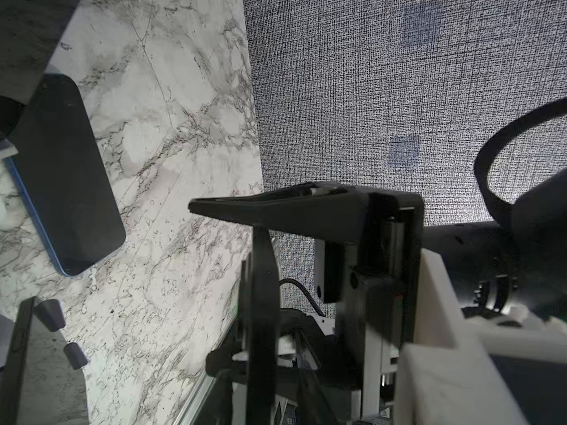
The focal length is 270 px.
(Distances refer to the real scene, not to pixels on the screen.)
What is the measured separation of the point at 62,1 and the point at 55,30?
0.01m

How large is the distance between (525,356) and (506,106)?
70.3 cm

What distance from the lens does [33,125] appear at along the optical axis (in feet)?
0.63

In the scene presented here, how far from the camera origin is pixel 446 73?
609 millimetres

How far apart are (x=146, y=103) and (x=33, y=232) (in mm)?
180

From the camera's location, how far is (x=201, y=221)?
1.398ft

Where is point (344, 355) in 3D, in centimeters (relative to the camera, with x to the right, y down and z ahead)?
(3.1, 6.9, 13.9)

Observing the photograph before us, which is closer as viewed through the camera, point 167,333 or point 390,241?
point 390,241

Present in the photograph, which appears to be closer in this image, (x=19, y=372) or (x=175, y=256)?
(x=19, y=372)

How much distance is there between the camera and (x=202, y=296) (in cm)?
42.7

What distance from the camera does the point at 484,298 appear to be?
155 mm

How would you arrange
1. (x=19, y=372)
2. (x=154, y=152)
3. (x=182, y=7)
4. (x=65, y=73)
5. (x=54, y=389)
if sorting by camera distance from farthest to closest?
(x=182, y=7)
(x=154, y=152)
(x=65, y=73)
(x=54, y=389)
(x=19, y=372)

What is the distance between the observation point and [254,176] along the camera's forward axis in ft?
2.12

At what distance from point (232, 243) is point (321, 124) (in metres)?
0.36

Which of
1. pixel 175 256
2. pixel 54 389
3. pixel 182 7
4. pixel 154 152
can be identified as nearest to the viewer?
pixel 54 389

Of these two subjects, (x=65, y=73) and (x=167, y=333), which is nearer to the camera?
(x=65, y=73)

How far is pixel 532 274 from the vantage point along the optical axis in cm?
15.8

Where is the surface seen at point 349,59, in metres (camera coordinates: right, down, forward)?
(0.143, -0.315, 0.641)

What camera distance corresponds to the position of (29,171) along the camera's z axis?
0.619 feet

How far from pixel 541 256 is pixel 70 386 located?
259mm

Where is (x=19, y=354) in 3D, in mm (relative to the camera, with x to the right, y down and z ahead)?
(-119, 60, 111)

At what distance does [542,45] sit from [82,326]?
0.83 metres

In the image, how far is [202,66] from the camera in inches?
17.11
